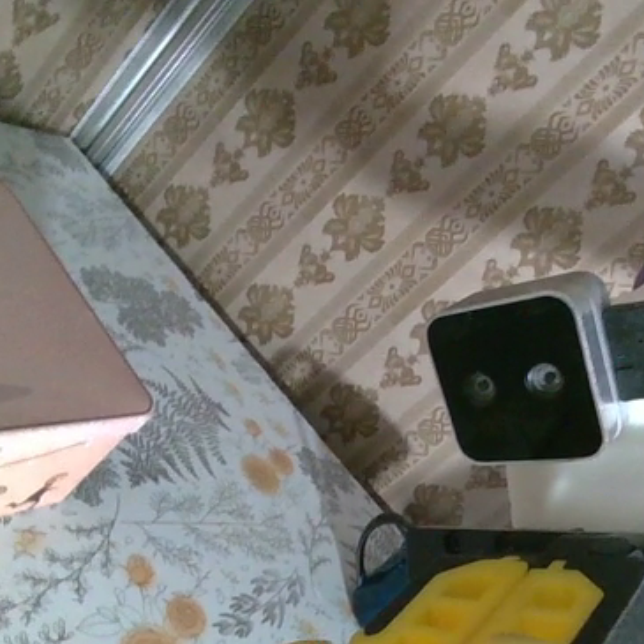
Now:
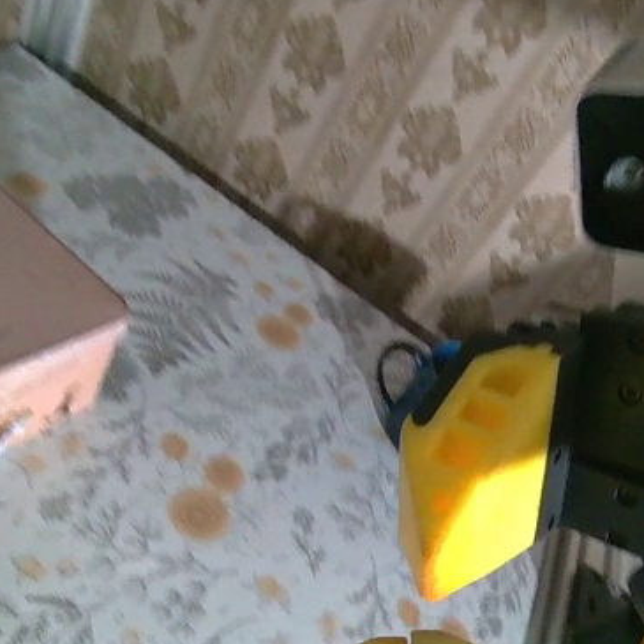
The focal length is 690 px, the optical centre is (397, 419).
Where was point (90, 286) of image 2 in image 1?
[119, 371]
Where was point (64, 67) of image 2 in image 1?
[103, 169]
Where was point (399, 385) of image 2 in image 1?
[376, 562]
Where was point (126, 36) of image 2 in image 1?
[176, 161]
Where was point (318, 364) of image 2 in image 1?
[295, 518]
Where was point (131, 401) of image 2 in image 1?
[103, 509]
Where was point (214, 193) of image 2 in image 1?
[220, 322]
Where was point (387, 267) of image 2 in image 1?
[369, 438]
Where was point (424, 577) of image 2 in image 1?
moved
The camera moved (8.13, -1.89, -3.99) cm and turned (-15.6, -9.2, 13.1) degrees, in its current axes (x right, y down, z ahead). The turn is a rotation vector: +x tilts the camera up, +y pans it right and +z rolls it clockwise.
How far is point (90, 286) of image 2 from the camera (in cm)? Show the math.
In image 1: (119, 371)
Lens distortion: small
With the camera's turn undone = (119, 371) rotated by (15.6, 9.2, -13.1) degrees = (206, 236)
Disparity in x = 206 - 90 = 116 px
Pixels from centre = 206 - 397 = -191 px
Depth = (focal length · move right - pixels from centre · move ahead) / disparity = (690 · 8.13 - (-191) · (-3.99)) / 116 = (5609.7 - 762.09) / 116 = 4847.61 / 116 = 41.8 cm
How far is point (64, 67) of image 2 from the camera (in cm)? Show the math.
In image 1: (103, 169)
Lens distortion: small
With the camera's turn undone = (103, 169) rotated by (15.6, 9.2, -13.1) degrees = (124, 25)
Disparity in x = 124 - 64 = 60 px
Pixels from centre = 124 - 397 = -273 px
Depth = (focal length · move right - pixels from centre · move ahead) / disparity = (690 · 8.13 - (-273) · (-3.99)) / 60 = (5609.7 - 1089.27) / 60 = 4520.43 / 60 = 75.3 cm
